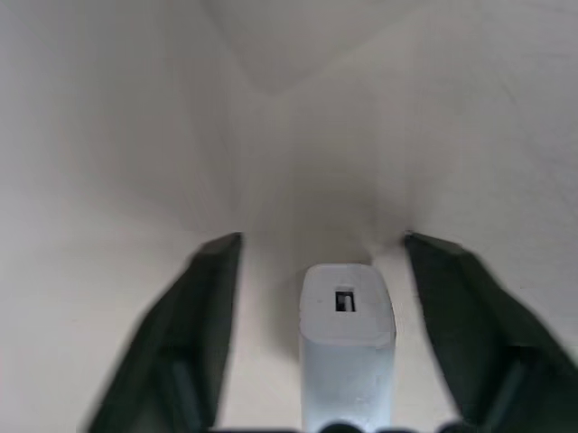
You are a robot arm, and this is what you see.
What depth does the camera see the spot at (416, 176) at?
0.102 m
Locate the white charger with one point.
(347, 315)
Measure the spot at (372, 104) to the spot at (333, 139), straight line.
0.014 m
